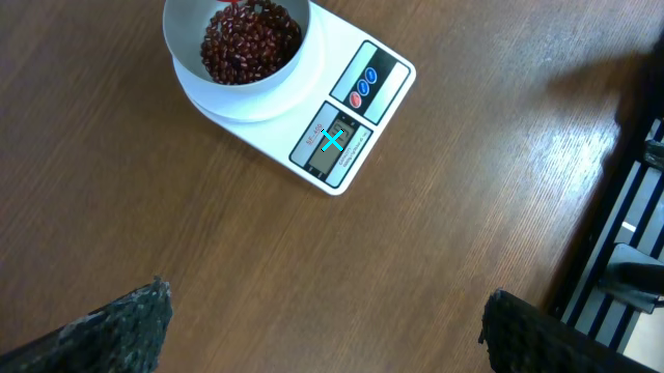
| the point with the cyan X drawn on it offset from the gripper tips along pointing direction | 24.0 centimetres. |
